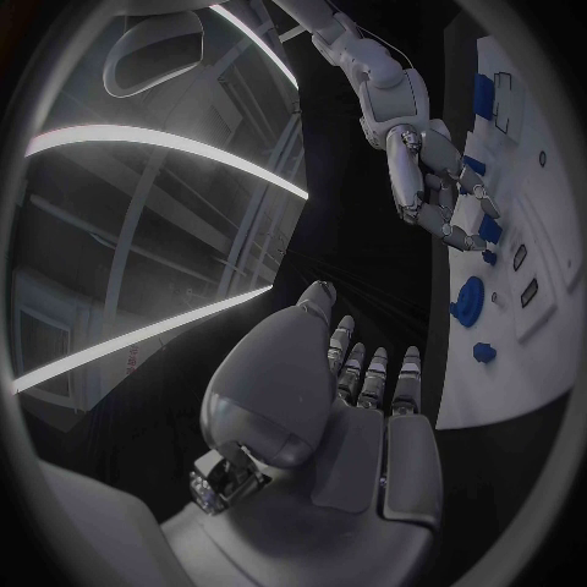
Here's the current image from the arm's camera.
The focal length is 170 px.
how far is it pixel (215, 131) to pixel (206, 280)
Measure in m. Digits only.
Answer:
1.88
Measure pixel (289, 146) to pixel (291, 146), straight line. Measure in m. Digits only.
Answer:
0.05
Pixel (206, 280) is it farther from camera than pixel (289, 146)? Reply YES or NO.
Answer:
NO
What is the depth value of pixel (154, 245), in m? Digits only.
Answer:
1.67
what depth is pixel (206, 242) at
Measure in m. Digits only.
Answer:
2.18
What is the distance between the camera and pixel (204, 208), in m? Digits only.
Answer:
2.06
Estimate depth: pixel (215, 131). Measure in m. Digits only.
Answer:
1.90
Straight-line distance, pixel (204, 208) to pixel (206, 242), in m? Digits only.
Answer:
0.40
